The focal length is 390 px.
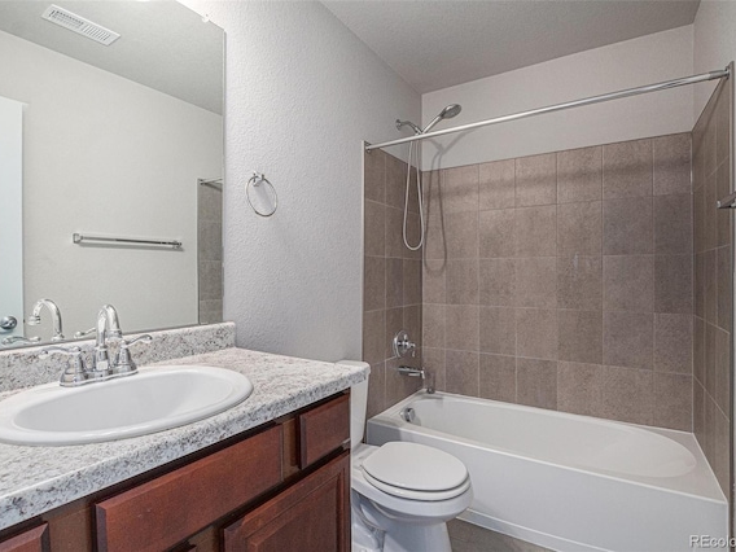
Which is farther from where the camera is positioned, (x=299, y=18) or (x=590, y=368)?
(x=590, y=368)

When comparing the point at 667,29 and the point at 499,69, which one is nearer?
the point at 667,29

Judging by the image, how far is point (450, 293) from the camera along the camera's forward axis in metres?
2.67

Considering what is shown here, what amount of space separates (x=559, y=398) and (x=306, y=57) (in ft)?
7.43

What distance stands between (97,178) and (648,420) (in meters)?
2.67

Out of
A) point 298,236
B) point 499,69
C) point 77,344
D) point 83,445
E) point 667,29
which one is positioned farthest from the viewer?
point 499,69

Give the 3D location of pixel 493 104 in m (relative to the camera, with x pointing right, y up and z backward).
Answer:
(0.80, 1.10, -2.55)

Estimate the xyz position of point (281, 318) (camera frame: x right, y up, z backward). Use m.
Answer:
(-0.35, -0.17, -1.61)

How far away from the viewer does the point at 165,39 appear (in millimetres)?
1244

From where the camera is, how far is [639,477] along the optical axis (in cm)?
163

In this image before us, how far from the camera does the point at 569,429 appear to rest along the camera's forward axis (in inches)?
88.4

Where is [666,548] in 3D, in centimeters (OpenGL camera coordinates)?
(113, -104, -153)

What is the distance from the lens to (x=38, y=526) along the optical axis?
49cm

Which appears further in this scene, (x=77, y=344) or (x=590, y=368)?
(x=590, y=368)

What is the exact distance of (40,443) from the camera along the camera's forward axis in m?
0.59

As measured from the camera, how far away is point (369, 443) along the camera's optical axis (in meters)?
2.20

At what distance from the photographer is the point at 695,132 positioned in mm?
1992

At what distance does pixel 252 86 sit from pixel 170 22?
317 millimetres

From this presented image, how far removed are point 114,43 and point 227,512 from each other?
1263 millimetres

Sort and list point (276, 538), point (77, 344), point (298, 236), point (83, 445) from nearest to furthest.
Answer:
point (83, 445), point (276, 538), point (77, 344), point (298, 236)

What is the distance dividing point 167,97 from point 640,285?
236 centimetres

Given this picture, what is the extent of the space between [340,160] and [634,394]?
1996 millimetres

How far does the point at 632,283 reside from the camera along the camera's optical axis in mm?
2158
